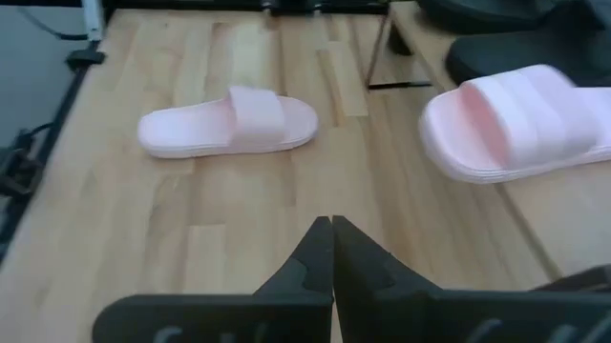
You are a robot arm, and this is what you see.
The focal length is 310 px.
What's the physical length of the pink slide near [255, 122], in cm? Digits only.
25.0
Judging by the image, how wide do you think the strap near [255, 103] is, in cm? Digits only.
6.7
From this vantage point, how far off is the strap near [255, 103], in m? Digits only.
0.434
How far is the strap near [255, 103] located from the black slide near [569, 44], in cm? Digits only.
38.2
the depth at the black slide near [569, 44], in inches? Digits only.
13.7
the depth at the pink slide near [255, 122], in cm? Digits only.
41.7
